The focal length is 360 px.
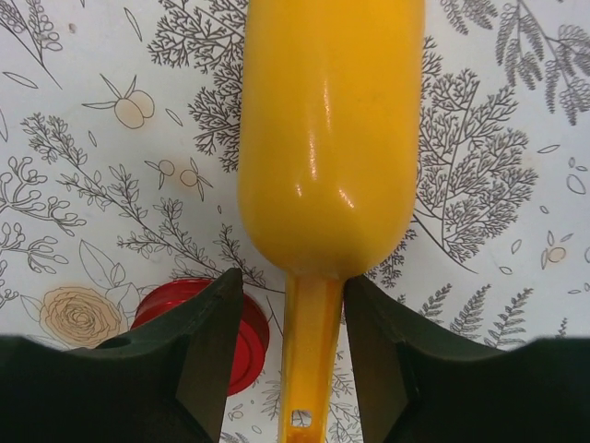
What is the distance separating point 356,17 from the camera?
0.312 feet

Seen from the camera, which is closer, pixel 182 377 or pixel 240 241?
pixel 182 377

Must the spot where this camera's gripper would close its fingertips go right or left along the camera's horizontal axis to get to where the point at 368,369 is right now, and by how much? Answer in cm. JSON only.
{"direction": "right", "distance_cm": 2.0}

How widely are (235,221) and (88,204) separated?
59 millimetres

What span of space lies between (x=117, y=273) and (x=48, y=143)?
2.34 inches

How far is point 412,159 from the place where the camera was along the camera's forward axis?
11.4 cm

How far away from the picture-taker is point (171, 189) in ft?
0.463

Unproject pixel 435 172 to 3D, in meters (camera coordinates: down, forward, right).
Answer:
(-0.020, 0.138, 0.054)

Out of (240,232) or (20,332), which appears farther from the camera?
(20,332)

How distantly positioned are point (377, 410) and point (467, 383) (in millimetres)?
43

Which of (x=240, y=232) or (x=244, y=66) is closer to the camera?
(x=244, y=66)

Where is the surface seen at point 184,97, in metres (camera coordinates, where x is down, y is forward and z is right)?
(-0.045, 0.126, -0.038)

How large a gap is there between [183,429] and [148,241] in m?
0.094

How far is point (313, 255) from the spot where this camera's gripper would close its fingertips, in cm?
3.8

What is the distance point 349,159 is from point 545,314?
137 millimetres

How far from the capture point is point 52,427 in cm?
3.9

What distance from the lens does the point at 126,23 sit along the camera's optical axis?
115 millimetres

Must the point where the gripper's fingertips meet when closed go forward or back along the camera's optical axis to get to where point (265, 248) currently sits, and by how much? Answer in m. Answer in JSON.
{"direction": "back", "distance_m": 0.031}

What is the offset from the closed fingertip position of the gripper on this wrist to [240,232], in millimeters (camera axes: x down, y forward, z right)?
(-16, 1, -21)

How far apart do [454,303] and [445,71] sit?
0.334ft

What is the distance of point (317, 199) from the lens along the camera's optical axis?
0.105 meters

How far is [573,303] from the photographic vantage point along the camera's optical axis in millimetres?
167

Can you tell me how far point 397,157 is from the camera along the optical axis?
10.8 cm

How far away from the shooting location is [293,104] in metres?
0.101

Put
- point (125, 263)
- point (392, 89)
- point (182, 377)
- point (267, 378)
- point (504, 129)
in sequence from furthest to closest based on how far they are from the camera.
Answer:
point (267, 378) > point (125, 263) > point (504, 129) > point (392, 89) > point (182, 377)

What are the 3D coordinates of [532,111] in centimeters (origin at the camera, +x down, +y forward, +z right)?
(-4.1, 12.8, 8.5)

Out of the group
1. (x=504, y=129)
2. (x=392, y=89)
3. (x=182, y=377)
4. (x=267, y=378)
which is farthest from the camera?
(x=267, y=378)
